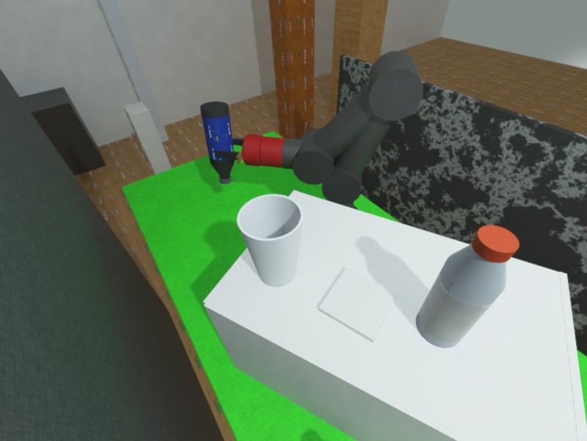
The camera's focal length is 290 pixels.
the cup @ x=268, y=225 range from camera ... 394 millimeters
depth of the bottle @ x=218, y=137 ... 643 millimeters
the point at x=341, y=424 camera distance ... 442 millimeters
